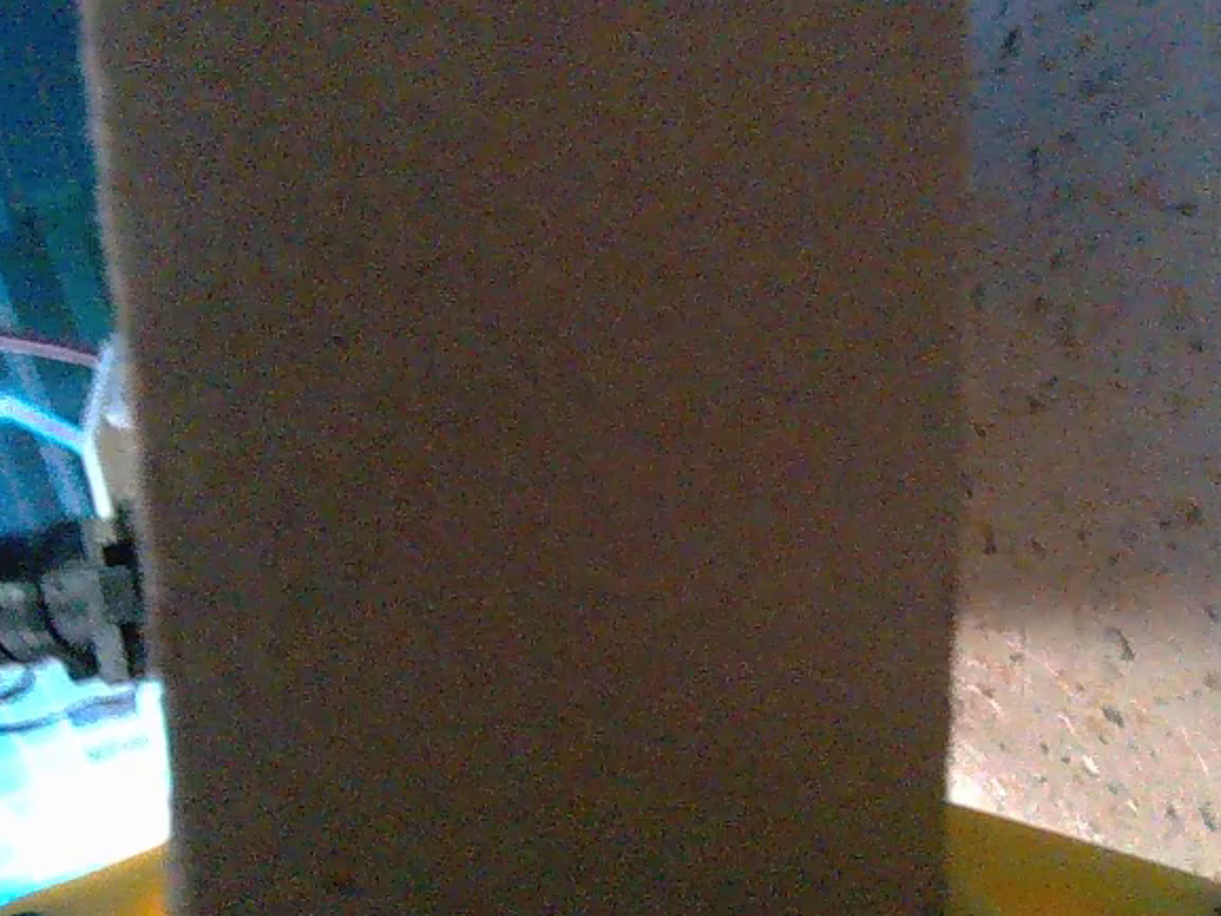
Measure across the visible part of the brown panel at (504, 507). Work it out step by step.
Physical size ≈ 5.2 cm
Endpoints: (144, 507), (957, 507)
Size in the image = 957 - 144 = 813 px
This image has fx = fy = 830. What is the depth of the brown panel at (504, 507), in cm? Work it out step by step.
Distance from the camera = focal length · physical size / size in the image = 830 · 5.2 / 813 = 5.3 cm
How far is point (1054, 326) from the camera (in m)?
0.101
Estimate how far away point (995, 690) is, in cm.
12.4
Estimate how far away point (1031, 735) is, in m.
0.119
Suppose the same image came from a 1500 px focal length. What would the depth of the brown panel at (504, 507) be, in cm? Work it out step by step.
Distance from the camera = focal length · physical size / size in the image = 1500 · 5.2 / 813 = 9.6 cm
